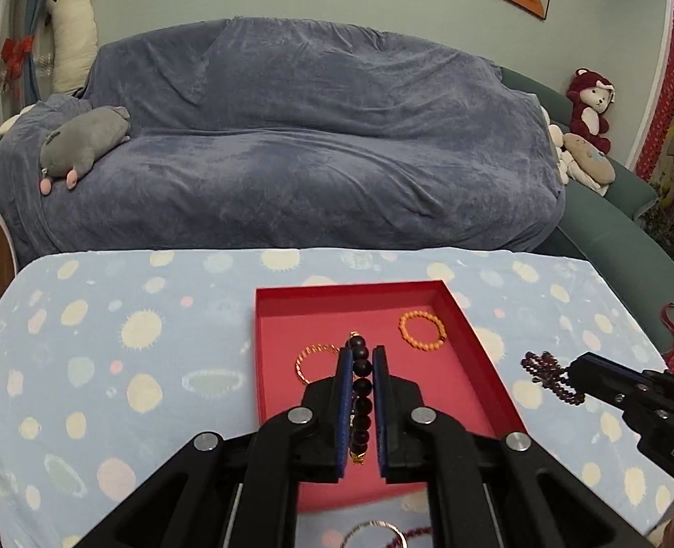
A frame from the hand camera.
depth to the spot at pixel x=217, y=194 (mm) = 794
estimated depth of the spot at pixel x=565, y=182 (mm) = 1158
Euclidean the spot at pixel x=119, y=377–the spot at pixel x=529, y=51 (mm) = 2323
the spot at pixel x=119, y=377 distance to camera (mm) = 276
distance from the spot at pixel x=565, y=182 to the spot at pixel x=398, y=518 (mm) = 1575
the spot at pixel x=529, y=51 camera range (mm) = 1275
